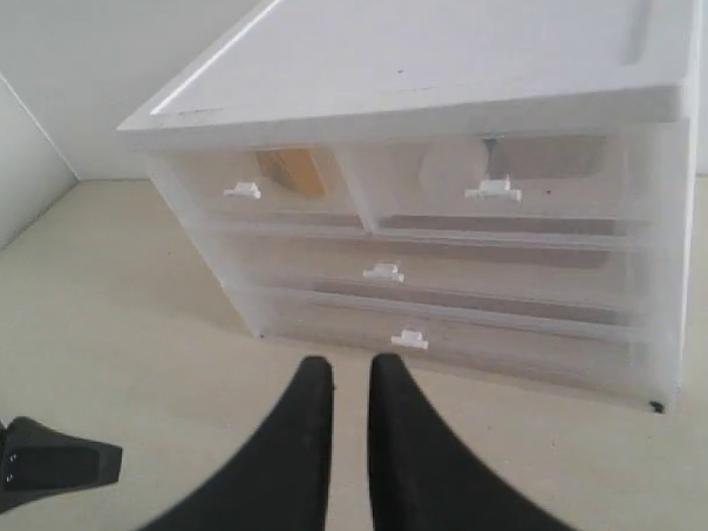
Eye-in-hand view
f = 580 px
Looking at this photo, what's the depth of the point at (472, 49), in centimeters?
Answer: approximately 32.8 cm
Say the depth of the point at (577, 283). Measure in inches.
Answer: approximately 13.5 in
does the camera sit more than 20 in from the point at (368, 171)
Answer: no
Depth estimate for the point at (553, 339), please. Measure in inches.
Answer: approximately 15.3 in
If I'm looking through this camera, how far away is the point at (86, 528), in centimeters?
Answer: approximately 46.6 cm
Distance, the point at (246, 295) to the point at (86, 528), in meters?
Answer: approximately 0.219 m
